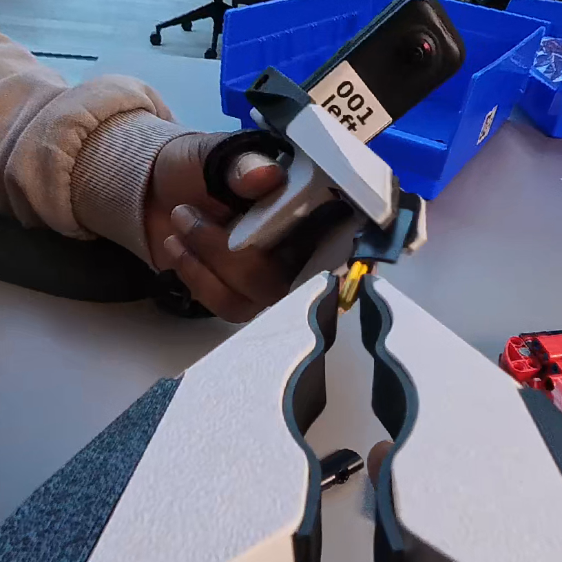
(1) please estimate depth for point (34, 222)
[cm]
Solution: 34.3 centimeters.
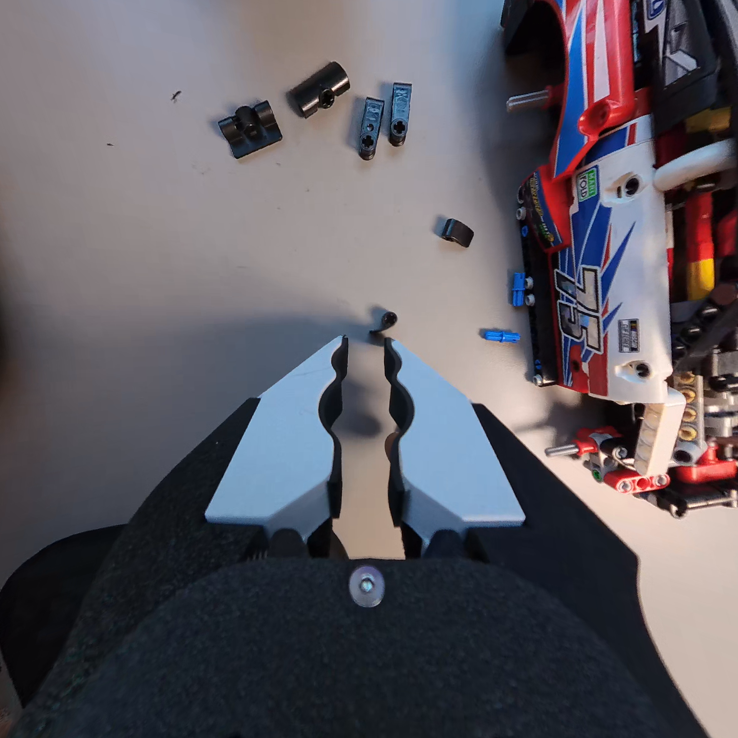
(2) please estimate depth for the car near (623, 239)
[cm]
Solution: 10.9 centimeters.
